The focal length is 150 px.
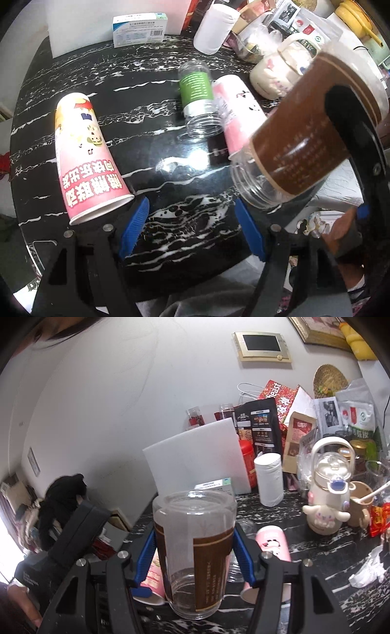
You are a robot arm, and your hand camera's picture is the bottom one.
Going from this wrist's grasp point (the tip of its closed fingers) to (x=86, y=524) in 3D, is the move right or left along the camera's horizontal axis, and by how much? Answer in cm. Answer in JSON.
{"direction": "left", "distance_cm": 8.8}

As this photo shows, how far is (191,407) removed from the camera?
59.2 cm

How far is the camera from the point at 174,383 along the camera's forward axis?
1.802 feet

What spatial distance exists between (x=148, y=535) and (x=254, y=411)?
0.475 meters

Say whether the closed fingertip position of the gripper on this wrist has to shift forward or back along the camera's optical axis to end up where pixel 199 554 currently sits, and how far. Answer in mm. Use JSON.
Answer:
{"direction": "back", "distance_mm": 48}

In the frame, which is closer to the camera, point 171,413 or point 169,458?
point 169,458

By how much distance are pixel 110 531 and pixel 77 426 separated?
0.804 meters

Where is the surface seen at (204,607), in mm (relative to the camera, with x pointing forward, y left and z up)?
(82, -8, -88)

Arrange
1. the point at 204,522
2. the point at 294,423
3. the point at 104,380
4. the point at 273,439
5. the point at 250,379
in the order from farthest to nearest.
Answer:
the point at 104,380 → the point at 250,379 → the point at 273,439 → the point at 294,423 → the point at 204,522

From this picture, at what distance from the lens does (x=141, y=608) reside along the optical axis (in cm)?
23.6

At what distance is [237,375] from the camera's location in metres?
0.480

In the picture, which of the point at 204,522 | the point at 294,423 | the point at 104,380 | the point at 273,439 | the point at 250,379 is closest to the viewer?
the point at 204,522

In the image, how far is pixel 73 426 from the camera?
0.751m

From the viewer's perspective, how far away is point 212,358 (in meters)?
0.460

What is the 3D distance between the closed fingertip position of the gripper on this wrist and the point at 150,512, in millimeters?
515

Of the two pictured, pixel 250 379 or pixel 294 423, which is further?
pixel 250 379

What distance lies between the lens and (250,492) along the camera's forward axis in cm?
47.3

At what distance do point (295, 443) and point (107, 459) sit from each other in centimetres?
97.2

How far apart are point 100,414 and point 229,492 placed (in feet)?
2.705

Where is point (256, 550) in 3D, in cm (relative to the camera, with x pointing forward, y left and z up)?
(8.1, -3.9, -4.0)

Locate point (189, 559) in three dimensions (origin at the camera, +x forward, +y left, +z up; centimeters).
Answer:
(8.2, 0.3, -4.4)

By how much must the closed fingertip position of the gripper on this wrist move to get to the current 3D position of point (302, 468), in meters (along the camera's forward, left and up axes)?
(0.162, -0.262, 0.077)

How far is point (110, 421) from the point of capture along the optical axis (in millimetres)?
695

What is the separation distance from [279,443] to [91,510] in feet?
1.468

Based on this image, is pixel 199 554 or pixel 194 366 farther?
pixel 194 366

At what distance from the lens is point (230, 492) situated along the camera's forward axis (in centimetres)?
44.7

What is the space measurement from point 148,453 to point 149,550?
0.493 metres
